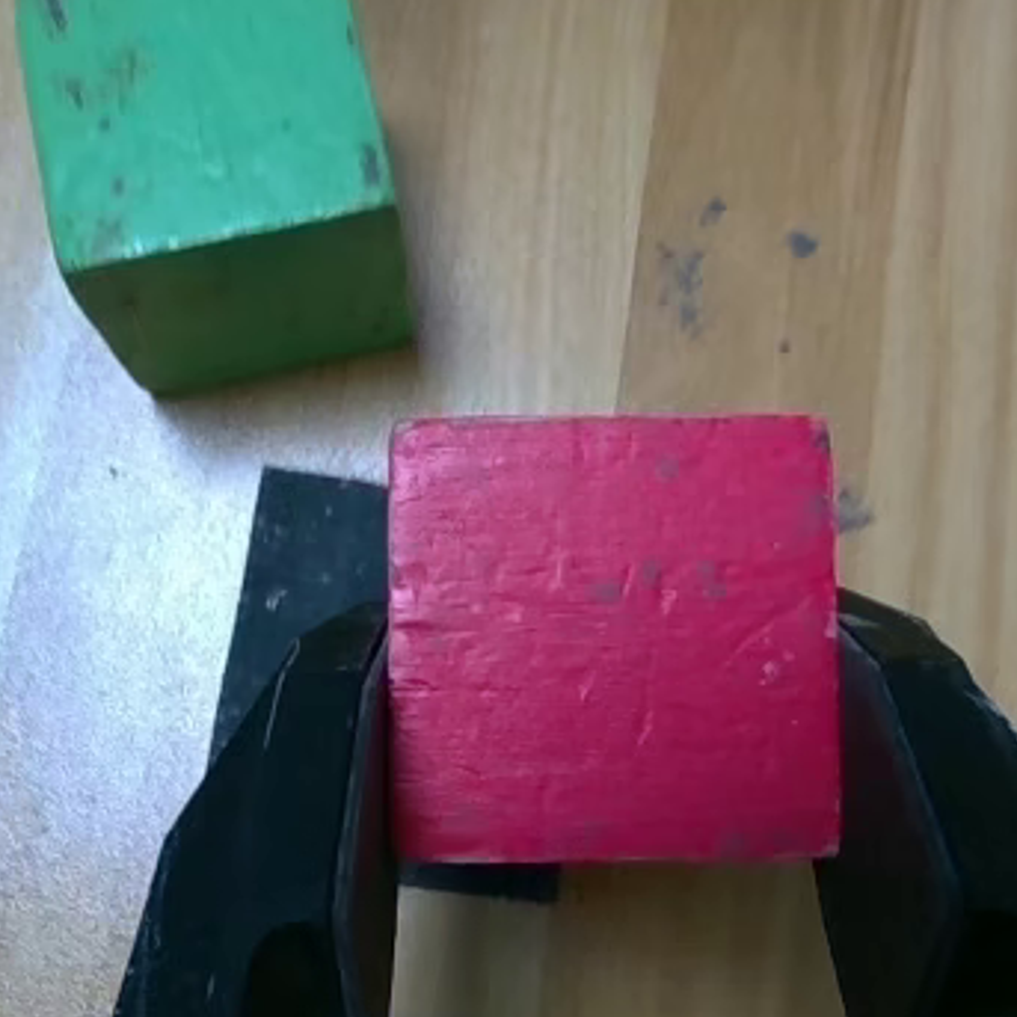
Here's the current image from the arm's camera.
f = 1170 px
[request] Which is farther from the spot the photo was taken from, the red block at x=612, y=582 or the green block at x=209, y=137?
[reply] green block
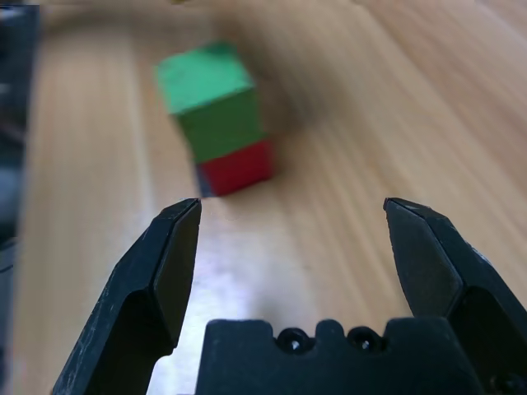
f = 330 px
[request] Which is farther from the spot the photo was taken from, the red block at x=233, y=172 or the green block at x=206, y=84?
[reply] red block
